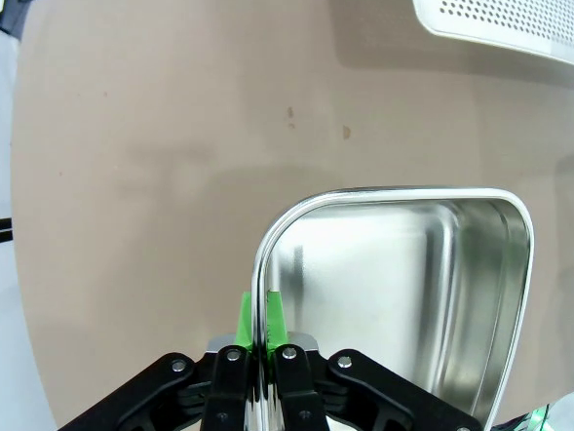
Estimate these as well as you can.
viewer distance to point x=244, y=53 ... 0.325 m
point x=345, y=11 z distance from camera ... 0.329 m
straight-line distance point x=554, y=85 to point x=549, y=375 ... 0.432 m
